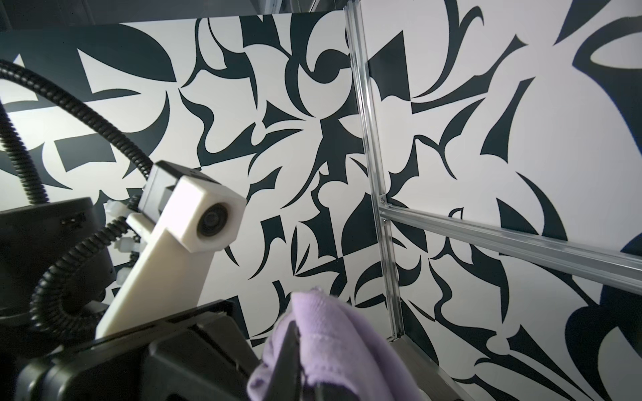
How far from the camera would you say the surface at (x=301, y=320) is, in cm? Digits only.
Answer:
8.0
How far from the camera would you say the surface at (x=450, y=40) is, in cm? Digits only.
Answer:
39.5
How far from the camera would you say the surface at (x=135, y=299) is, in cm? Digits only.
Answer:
10.6
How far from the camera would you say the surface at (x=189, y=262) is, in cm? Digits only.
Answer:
12.0
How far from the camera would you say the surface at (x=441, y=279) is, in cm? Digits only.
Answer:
55.6
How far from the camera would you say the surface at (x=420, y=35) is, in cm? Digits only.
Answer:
44.7
